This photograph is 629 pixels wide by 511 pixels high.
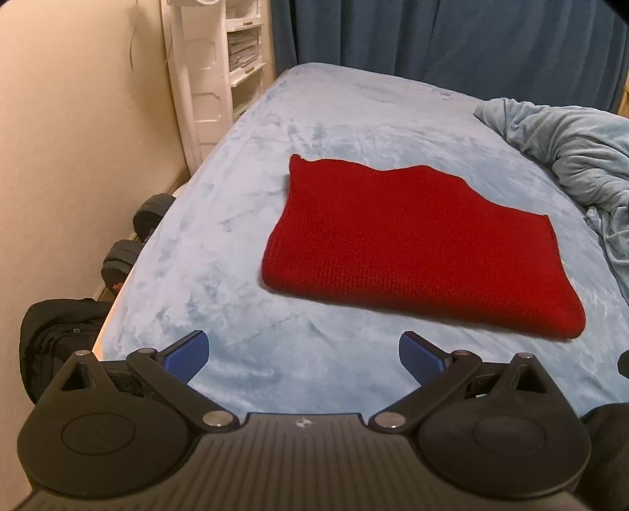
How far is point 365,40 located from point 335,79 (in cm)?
35.1

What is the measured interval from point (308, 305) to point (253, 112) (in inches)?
25.70

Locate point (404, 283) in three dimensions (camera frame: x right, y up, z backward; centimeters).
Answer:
(12.2, -2.4, -35.0)

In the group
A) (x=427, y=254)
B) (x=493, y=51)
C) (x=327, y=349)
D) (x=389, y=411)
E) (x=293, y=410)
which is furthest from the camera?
(x=493, y=51)

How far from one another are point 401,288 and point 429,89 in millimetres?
1261

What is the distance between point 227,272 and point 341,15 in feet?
4.578

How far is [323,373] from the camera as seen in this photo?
11.77 inches

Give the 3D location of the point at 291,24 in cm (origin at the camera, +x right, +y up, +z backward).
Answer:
(-7.3, 119.1, -108.6)

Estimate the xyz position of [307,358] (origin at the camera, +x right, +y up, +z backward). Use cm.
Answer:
(0.1, -10.3, -31.0)

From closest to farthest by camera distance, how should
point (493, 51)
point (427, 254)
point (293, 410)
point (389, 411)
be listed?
point (389, 411)
point (293, 410)
point (427, 254)
point (493, 51)

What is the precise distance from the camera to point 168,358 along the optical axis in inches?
3.82

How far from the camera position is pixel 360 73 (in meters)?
1.167

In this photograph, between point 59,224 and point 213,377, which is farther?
point 59,224

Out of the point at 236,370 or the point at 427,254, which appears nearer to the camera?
the point at 236,370

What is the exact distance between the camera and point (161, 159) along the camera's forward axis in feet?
3.404

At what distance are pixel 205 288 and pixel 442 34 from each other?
155.9 centimetres

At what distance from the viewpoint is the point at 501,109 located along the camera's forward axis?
2.783ft

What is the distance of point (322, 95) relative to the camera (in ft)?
2.965

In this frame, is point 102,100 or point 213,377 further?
point 102,100

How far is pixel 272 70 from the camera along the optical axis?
1308 mm

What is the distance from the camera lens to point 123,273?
2.384 ft

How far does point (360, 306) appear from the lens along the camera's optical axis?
0.356 m

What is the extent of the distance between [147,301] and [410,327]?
34.0 centimetres
